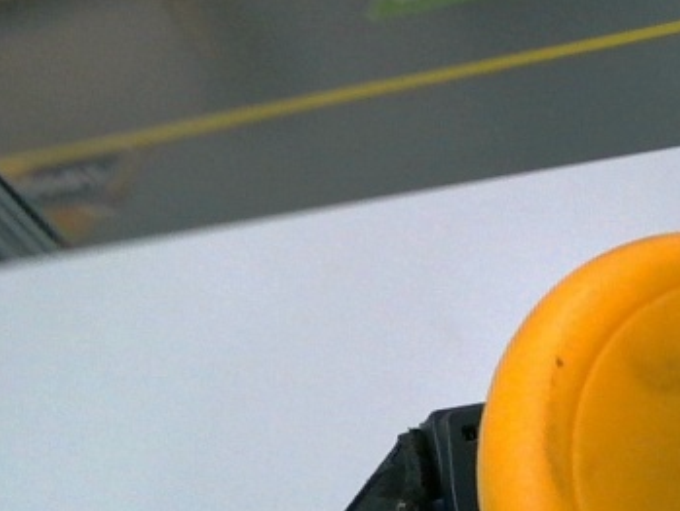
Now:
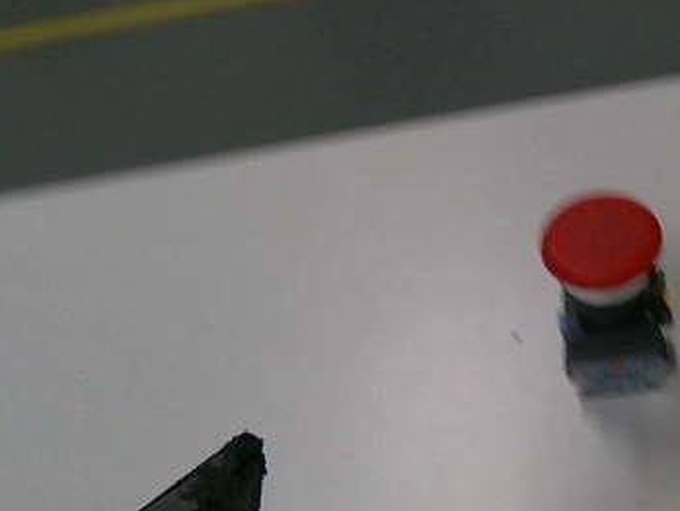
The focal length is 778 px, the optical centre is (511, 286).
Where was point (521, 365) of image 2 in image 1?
out of view
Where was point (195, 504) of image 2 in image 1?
on the gripper
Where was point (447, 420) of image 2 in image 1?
hidden
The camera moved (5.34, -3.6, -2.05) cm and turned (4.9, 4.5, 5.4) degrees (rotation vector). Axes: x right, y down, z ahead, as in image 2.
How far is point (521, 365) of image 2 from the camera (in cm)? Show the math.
Match in image 1: out of view, so can't triangulate
Depth by eye ≈ 39.8 cm
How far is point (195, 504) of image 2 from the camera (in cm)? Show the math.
Match in image 1: it moves with the camera, so can't triangulate
Depth by eye ≈ 8.3 cm
